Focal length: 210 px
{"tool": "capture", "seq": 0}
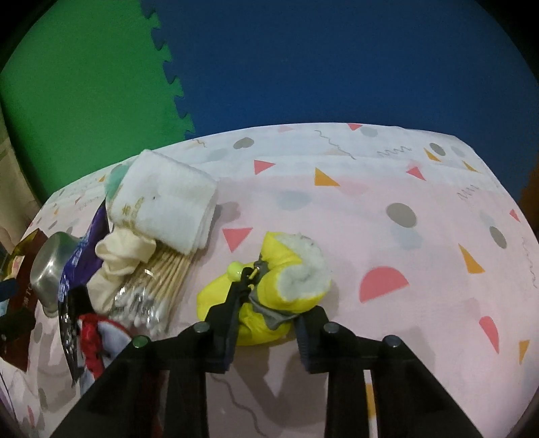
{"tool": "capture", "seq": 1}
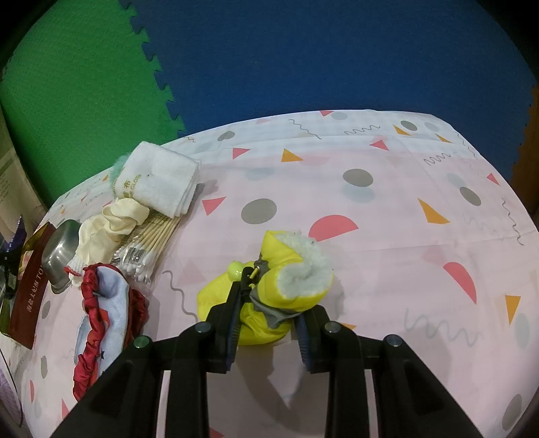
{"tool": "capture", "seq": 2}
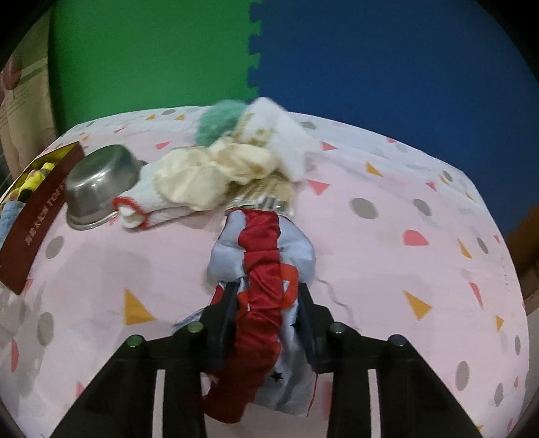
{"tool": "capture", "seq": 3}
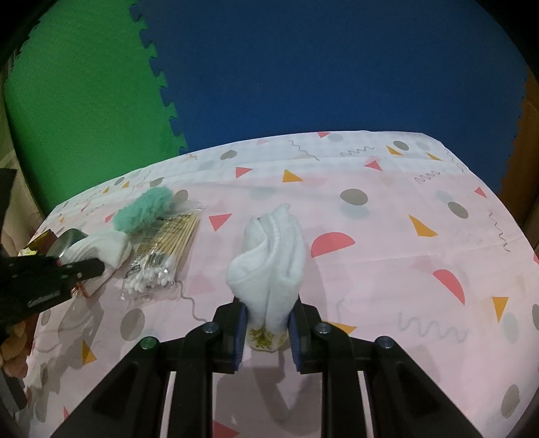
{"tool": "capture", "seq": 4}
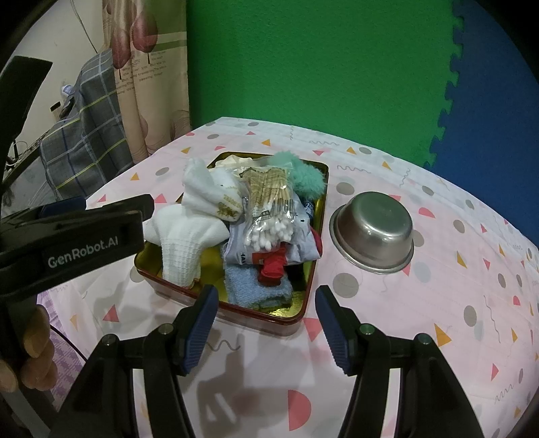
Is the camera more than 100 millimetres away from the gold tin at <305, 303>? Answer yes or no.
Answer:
yes
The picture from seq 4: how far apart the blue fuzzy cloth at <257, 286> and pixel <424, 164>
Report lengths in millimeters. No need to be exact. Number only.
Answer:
502
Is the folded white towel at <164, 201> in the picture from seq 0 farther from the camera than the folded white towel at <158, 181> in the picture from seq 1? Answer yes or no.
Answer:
no
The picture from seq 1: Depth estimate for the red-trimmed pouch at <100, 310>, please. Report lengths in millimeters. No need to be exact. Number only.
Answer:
106
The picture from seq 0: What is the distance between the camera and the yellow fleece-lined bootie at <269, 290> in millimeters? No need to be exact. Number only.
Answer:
83
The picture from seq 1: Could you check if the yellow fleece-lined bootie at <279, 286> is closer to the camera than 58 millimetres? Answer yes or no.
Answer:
no
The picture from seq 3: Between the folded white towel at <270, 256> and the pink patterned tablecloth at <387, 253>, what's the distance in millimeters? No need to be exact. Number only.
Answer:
111
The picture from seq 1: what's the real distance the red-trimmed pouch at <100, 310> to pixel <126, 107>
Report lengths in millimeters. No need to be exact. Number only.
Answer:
438
